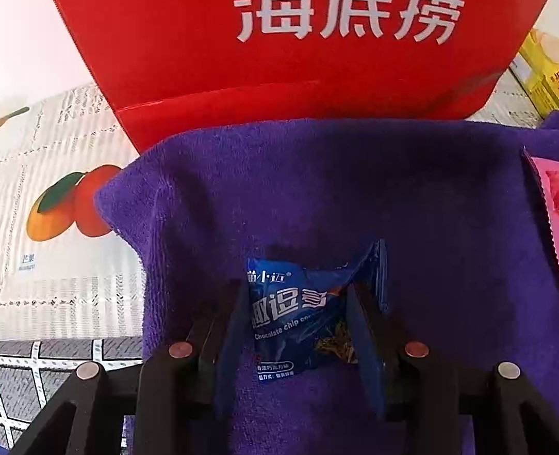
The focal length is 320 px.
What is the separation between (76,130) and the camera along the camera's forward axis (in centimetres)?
19.2

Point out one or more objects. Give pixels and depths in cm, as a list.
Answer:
- blue chocolate chip cookie packet [297,315]: 11.5 cm

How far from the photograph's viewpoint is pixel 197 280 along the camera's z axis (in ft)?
0.41

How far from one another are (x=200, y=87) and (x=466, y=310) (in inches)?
6.51

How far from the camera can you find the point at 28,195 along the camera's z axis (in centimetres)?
16.9

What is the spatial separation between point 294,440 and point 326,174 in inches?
4.77

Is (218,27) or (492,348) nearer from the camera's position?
(218,27)

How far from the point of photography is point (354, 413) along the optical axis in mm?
117

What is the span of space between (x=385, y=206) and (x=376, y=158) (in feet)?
0.08

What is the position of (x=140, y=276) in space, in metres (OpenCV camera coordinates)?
(-0.070, 0.025, 0.148)

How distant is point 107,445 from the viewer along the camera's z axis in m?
0.05

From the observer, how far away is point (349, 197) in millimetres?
149

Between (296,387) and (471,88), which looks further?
(471,88)

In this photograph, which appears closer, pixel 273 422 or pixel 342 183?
pixel 273 422

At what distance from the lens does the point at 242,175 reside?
0.464 ft

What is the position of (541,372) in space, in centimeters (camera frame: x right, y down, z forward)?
(14.2, 8.4, 11.6)

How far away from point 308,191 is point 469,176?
93mm

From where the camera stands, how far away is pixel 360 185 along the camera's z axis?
148mm
